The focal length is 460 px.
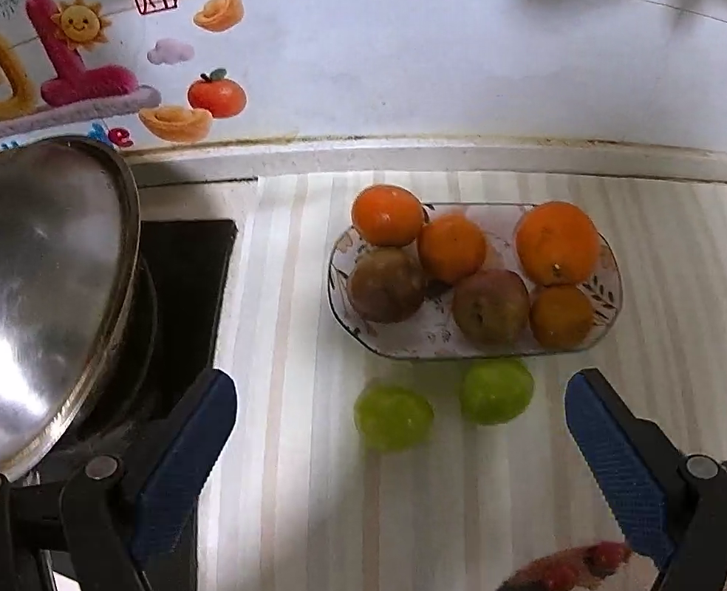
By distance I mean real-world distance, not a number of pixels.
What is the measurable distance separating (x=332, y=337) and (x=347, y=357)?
0.024m

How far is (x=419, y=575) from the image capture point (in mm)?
317

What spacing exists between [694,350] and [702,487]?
0.420 m

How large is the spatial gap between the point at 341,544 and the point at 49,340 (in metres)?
0.269

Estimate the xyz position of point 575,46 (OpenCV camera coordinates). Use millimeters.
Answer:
(192, -224, 334)

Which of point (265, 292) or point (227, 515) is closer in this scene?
point (227, 515)

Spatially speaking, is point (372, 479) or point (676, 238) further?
point (676, 238)

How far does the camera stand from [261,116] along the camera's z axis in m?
0.435

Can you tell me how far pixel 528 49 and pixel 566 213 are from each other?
15.4 cm

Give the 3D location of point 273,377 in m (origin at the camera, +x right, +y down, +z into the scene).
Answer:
(-0.081, 0.075, 0.400)

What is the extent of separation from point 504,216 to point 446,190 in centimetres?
7.4

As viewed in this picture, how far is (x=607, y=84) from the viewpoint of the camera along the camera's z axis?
1.206 feet

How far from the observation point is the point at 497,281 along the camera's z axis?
35.4 cm

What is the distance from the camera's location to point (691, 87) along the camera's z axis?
0.349 meters

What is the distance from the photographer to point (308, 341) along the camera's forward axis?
16.23 inches

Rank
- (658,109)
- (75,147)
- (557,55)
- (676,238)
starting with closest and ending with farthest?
(75,147), (557,55), (658,109), (676,238)

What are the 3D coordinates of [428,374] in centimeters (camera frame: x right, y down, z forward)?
(5.6, 7.0, 39.1)

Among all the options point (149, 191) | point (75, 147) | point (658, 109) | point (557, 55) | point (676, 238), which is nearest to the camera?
point (75, 147)

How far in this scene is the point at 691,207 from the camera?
1.468 ft

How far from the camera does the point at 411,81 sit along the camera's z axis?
1.279 feet

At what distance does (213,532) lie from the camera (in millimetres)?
341

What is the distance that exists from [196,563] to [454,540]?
221mm

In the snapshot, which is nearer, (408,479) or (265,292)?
(408,479)
